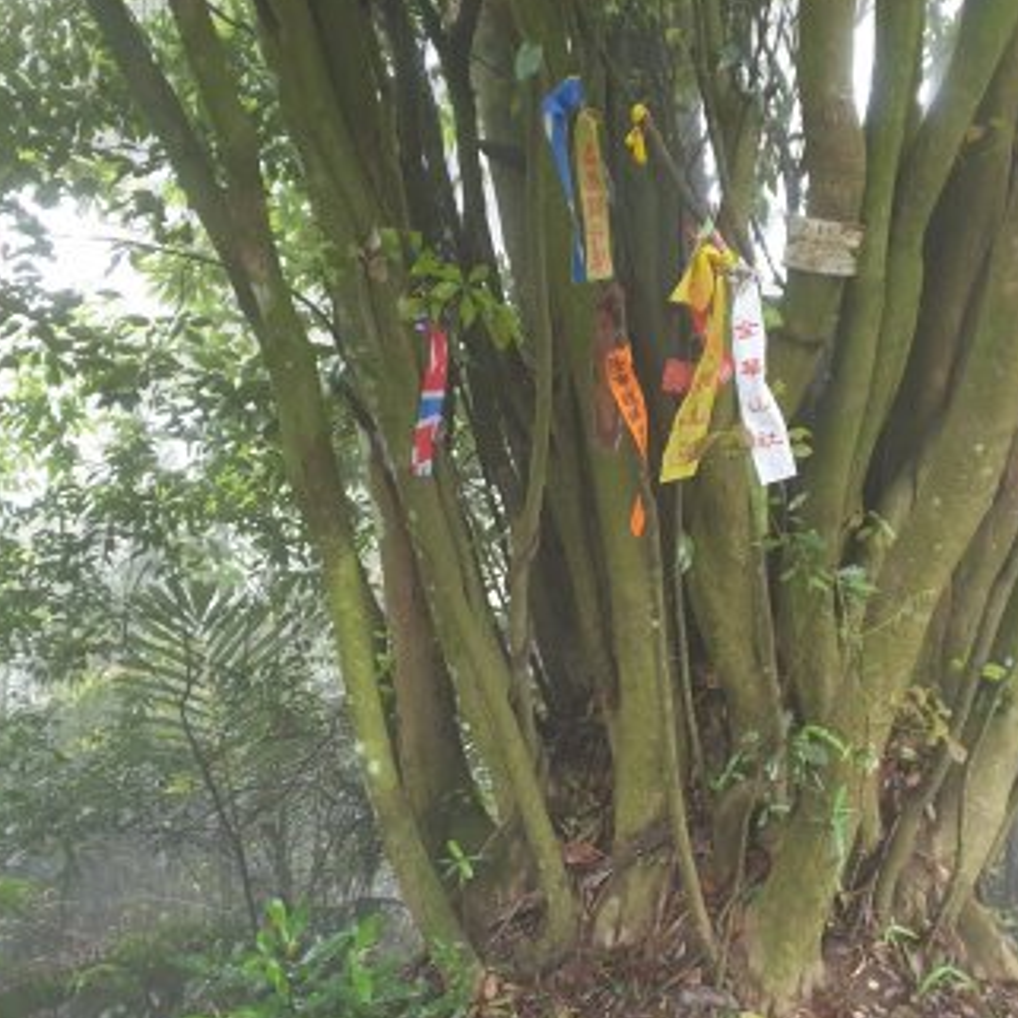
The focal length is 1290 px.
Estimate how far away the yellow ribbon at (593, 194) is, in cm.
237.7
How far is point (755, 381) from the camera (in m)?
2.174
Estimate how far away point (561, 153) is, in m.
2.418
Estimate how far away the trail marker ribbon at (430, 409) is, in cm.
268.9
